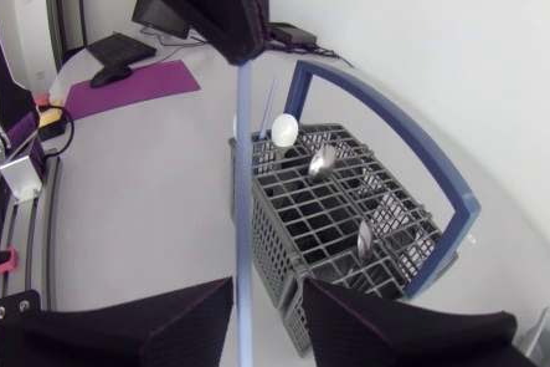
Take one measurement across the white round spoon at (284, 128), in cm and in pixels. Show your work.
Real size ~ 3.7 cm
Endpoints: (284, 113), (284, 149)
Apparent size = 149 - 113 = 36 px
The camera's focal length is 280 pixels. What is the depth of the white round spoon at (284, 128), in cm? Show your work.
Depth = focal length * real size / apparent size = 280 * 3.7 / 36 = 28.8 cm
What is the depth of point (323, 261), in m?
0.202
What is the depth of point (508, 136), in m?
0.486
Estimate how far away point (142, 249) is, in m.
0.322
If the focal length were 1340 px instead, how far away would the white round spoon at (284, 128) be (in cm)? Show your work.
Depth = focal length * real size / apparent size = 1340 * 3.7 / 36 = 137.7 cm
